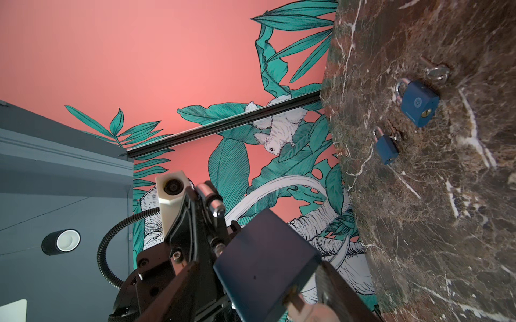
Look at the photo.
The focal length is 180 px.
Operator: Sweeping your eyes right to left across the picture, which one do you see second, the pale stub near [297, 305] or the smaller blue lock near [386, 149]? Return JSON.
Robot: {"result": "the pale stub"}
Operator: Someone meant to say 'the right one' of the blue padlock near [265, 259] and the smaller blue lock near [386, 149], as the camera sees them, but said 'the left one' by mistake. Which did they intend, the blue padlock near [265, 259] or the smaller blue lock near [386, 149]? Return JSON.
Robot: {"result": "the smaller blue lock"}
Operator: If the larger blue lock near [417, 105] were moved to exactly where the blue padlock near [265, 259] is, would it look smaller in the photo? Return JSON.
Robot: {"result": "no"}
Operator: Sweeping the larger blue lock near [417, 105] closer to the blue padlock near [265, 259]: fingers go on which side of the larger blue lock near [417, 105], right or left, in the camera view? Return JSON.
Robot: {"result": "right"}
